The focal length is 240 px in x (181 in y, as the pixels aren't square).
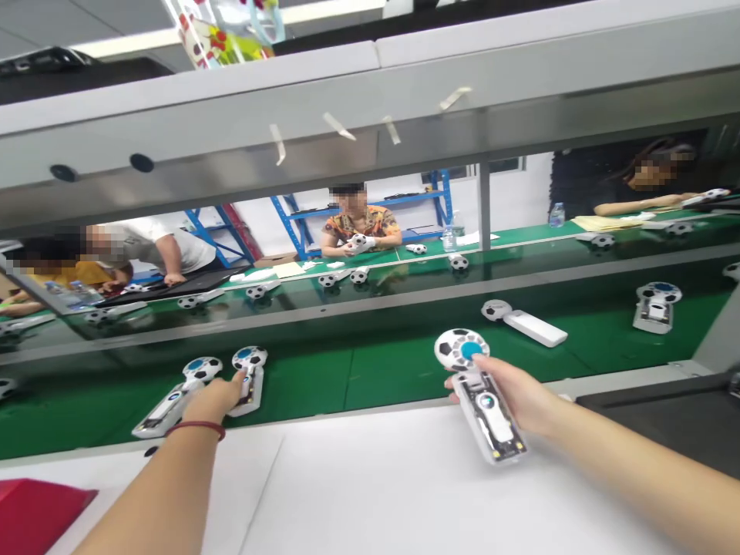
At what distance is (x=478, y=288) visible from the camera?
71.2cm

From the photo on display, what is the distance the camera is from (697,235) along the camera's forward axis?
0.846 metres

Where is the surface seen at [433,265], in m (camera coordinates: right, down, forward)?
(0.386, -0.098, 1.424)

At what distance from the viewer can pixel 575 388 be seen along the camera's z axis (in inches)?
12.73

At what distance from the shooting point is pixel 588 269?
67.4 centimetres

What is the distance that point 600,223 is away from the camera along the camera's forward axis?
3.766 feet

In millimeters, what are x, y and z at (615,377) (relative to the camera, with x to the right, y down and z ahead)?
(375, 204, 332)

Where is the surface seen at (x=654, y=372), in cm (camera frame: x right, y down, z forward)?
(43.2, 19.1, 32.3)

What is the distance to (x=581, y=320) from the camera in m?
0.495

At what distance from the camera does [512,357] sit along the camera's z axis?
430mm

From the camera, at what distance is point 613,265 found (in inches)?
26.31

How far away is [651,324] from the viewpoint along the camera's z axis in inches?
15.49
